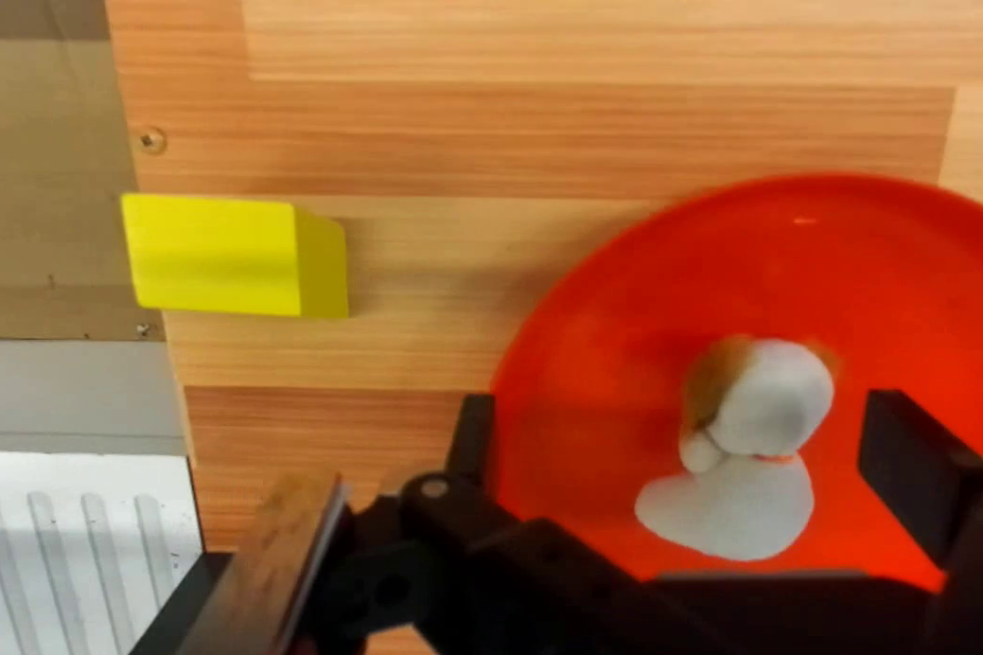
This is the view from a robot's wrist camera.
Query: width check, the yellow block vs 5cm: is it wider
Result: no
Query: Let me check the distance from the doll at (746, 472) to the plate at (955, 302).
Result: 8.1cm
